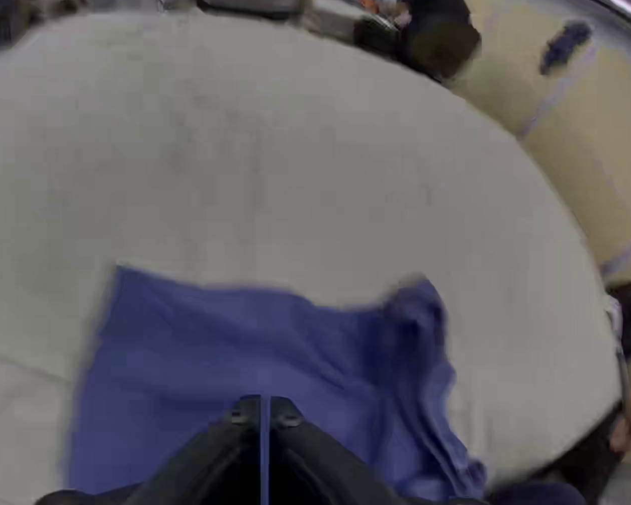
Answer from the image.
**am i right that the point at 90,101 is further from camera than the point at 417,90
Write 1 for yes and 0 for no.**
0

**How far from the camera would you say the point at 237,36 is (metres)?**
0.543 m.

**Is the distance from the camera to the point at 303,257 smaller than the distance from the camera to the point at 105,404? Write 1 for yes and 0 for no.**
0

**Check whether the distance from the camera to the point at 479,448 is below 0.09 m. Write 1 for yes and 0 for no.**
0

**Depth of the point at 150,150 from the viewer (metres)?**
0.257 m.

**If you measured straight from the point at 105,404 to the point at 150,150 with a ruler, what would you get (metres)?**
0.248 m.

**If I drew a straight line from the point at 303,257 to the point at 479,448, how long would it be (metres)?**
0.251 m.

